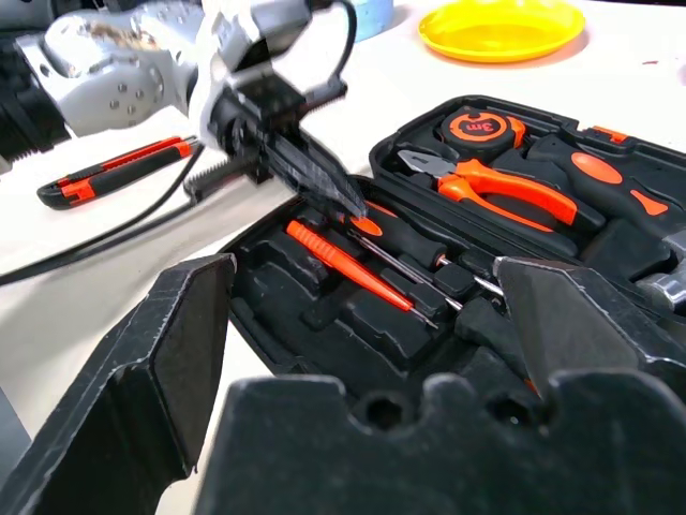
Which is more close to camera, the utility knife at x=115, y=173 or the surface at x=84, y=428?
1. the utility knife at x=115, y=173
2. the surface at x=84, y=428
2
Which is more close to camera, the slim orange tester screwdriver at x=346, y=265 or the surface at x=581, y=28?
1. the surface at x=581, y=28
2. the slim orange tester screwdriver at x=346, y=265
2
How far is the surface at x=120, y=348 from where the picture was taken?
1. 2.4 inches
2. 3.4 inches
1
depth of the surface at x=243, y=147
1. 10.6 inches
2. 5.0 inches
1
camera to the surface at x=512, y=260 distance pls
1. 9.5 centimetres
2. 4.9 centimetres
1
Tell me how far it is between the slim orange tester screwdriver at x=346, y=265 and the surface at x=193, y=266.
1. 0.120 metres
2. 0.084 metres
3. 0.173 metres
3
